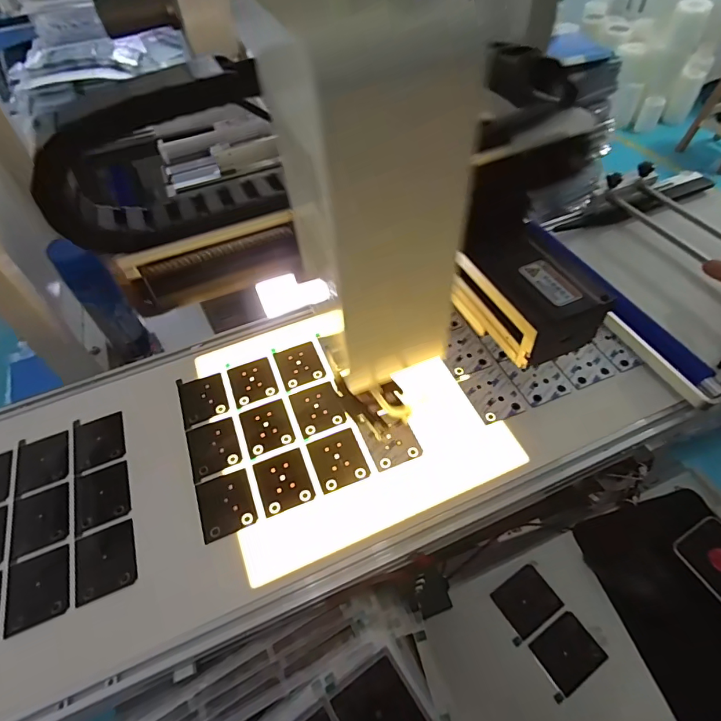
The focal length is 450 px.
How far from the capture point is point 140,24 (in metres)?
0.83

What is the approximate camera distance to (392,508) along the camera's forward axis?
44.8 cm

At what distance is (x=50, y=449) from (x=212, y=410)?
18.6 cm

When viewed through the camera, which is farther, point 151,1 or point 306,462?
point 151,1

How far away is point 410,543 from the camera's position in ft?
1.43

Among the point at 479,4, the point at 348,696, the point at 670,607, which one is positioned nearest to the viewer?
the point at 348,696

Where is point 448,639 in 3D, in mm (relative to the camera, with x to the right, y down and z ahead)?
(97, 306, 492)

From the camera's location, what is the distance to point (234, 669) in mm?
384

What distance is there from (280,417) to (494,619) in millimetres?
336

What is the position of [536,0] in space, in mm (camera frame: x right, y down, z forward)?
(212, -434, 541)

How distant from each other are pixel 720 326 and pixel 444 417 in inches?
14.58

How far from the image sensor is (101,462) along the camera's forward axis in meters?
0.50

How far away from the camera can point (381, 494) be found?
1.493 ft

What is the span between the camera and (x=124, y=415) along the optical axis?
534 millimetres

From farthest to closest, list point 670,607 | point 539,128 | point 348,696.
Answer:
point 670,607, point 539,128, point 348,696

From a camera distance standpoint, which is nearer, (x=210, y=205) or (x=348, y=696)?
(x=348, y=696)

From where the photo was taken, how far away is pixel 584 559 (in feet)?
1.80

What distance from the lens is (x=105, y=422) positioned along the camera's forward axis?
1.750ft

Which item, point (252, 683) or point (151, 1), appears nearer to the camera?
point (252, 683)

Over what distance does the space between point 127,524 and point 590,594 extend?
52.1 cm

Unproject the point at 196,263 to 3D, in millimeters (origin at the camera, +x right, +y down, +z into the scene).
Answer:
(-150, -89, 410)

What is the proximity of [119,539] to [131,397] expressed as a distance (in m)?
0.17

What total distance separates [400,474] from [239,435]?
0.19 m
